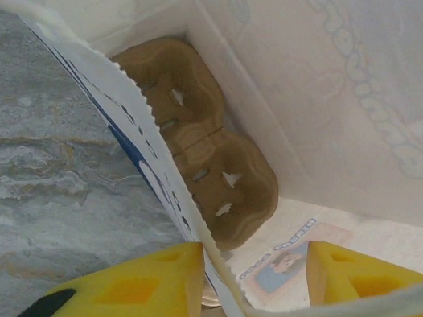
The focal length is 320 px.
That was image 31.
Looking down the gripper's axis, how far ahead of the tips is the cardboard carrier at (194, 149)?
20.3 centimetres
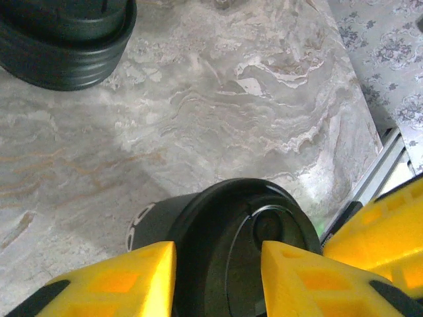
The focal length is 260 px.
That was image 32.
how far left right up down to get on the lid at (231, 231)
Right by 0.5 centimetres, up by 0.3 centimetres
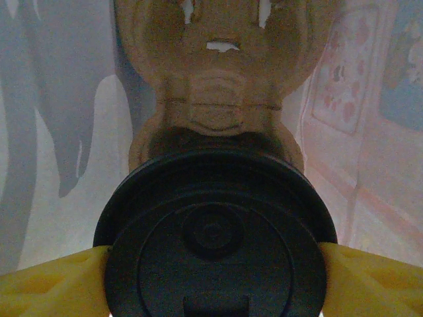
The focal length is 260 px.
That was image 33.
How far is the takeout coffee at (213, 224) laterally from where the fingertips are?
Left by 0.1 centimetres
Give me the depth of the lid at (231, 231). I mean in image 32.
10.0 centimetres
